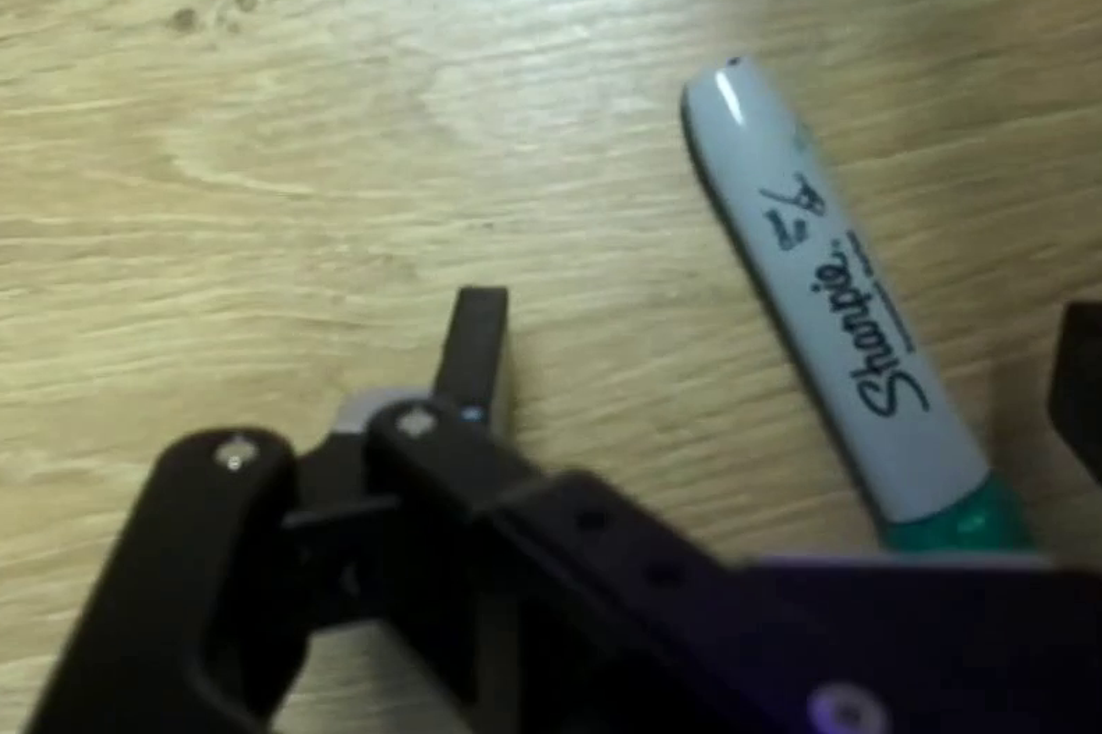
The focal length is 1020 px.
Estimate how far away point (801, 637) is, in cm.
7.6
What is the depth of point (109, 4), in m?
0.20
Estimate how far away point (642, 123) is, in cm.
20.1
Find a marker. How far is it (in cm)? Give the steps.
Position in the image: (833, 289)
Opposite edges: (788, 354), (891, 297)
Apparent size = √((891 − 788)² + (354 − 297)²) = 118 px
Actual size ≈ 2.1 cm
Depth = focal length × actual size / apparent size = 1020 × 2.1 / 118 = 18.2 cm
